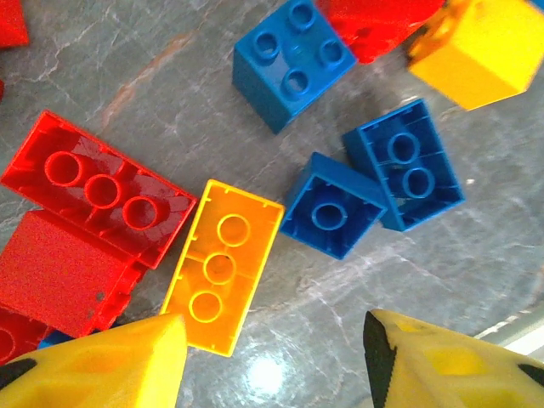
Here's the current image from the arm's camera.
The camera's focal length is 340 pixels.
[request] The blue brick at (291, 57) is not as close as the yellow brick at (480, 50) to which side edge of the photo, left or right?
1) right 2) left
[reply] 1)
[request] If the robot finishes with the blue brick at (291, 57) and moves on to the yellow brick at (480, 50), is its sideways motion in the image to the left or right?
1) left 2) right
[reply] 2)
